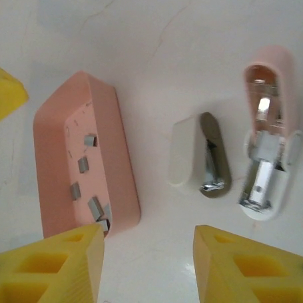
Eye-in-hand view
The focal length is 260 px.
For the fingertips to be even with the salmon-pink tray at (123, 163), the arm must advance 16cm.
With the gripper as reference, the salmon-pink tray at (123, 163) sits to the left.
